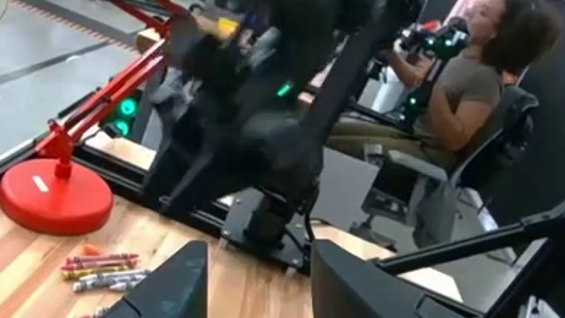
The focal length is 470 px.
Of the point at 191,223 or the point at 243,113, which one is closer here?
the point at 243,113

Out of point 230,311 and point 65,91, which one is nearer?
point 230,311

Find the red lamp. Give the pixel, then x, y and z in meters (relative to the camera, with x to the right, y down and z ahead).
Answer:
(55, 194), at (-0.297, 0.046, 0.577)

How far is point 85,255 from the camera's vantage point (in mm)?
538

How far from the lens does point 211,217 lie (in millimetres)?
705

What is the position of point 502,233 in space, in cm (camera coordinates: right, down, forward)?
(28.7, 10.0, 65.6)

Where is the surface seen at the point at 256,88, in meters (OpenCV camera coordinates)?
(-0.021, -0.053, 0.359)

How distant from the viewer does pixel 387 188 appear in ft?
6.48

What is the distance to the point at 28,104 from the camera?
276.3 cm

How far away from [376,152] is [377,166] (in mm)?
166

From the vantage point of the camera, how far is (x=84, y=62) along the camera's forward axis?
3.83m

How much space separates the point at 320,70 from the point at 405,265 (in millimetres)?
396

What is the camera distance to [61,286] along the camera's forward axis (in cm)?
48.1

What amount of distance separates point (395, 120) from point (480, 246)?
1.30 m

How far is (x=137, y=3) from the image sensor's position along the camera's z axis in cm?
55.8

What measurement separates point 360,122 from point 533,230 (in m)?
1.31

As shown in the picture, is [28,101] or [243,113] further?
[28,101]

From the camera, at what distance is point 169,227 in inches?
26.14
